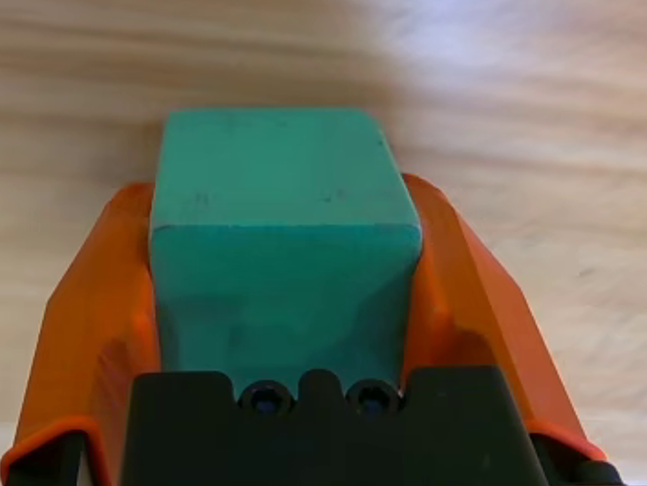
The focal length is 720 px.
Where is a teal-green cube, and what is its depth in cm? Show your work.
Location: (287, 240)
Endpoints: (150, 250), (419, 250)
Apparent size = 419 - 150 = 269 px
Actual size ≈ 3.9 cm
Distance from the camera = focal length × actual size / apparent size = 720 × 3.9 / 269 = 10.4 cm
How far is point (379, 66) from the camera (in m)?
0.138
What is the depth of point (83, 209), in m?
0.156
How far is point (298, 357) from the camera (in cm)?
11.6
